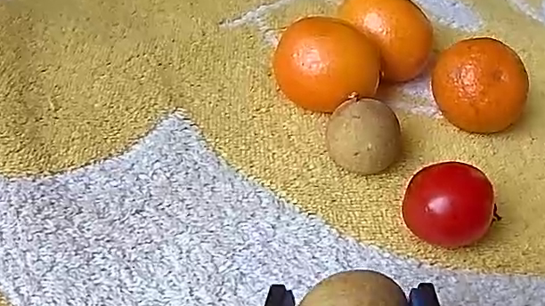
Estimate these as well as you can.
the on-screen vertical direction for getting the red tomato at <447, 205> to the smaller brown fruit at <363, 130> is up
Measured against the red tomato at <447, 205>, the smaller brown fruit at <363, 130> falls to the left in the image.
